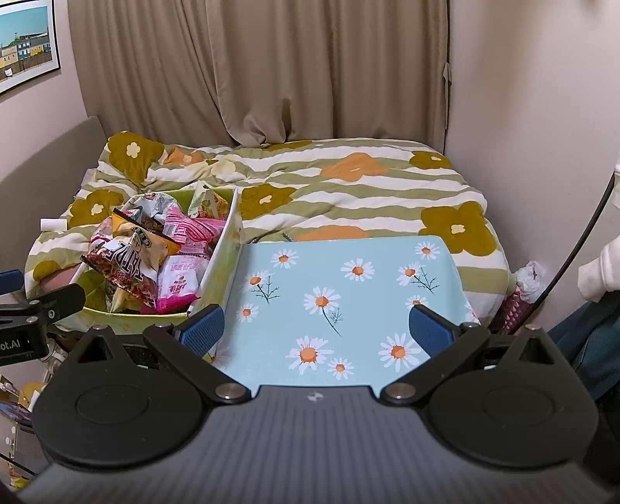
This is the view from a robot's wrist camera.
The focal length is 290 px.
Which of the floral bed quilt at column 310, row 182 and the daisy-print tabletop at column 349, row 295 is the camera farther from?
The floral bed quilt
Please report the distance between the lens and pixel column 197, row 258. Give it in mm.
~389 mm
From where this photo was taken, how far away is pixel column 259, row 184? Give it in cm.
~116.0 cm
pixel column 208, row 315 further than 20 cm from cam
No
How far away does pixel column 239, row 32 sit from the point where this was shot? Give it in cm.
~113.4 cm
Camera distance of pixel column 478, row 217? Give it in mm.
~868 mm
